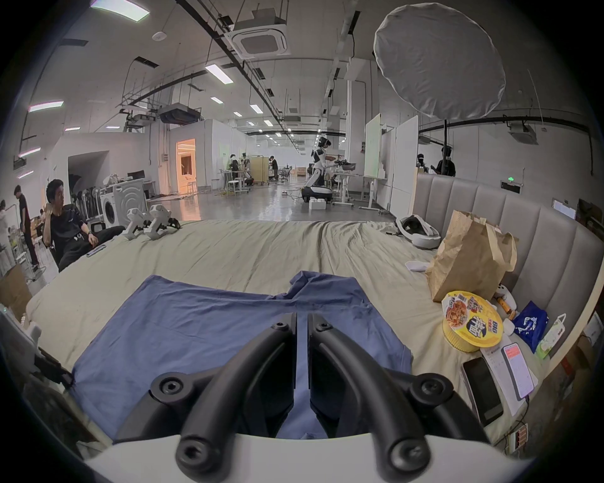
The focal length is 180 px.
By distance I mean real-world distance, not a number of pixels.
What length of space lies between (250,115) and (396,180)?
643.4cm

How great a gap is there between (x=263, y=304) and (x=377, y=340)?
0.257 m

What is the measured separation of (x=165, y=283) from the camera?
413 millimetres

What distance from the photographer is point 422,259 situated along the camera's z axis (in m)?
0.600

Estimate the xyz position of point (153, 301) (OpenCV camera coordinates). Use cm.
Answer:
(-38.8, 15.5, 34.5)

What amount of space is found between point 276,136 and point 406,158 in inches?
217.09

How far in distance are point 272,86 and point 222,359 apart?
318.65 inches

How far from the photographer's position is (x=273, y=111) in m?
6.092

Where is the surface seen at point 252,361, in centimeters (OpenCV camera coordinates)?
(-2.0, 4.8, 6.0)

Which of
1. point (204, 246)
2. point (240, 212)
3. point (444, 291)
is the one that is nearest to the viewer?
point (444, 291)

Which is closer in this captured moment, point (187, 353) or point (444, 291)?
point (187, 353)

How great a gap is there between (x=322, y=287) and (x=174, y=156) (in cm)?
809.0

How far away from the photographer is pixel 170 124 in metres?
4.945

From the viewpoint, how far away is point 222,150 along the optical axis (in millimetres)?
6083

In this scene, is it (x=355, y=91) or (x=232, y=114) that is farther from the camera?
(x=232, y=114)

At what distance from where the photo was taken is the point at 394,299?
0.415 m

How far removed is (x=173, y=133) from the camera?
5.206 m

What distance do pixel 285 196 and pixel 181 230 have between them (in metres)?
4.186

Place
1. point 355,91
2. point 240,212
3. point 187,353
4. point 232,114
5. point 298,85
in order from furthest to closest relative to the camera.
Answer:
point 232,114 > point 298,85 > point 355,91 > point 240,212 > point 187,353

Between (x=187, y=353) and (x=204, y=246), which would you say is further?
(x=204, y=246)

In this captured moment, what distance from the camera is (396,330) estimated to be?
32.2 centimetres

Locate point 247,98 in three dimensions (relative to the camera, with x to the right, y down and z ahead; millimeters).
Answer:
(-2118, -5597, 5325)

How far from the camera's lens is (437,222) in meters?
0.743
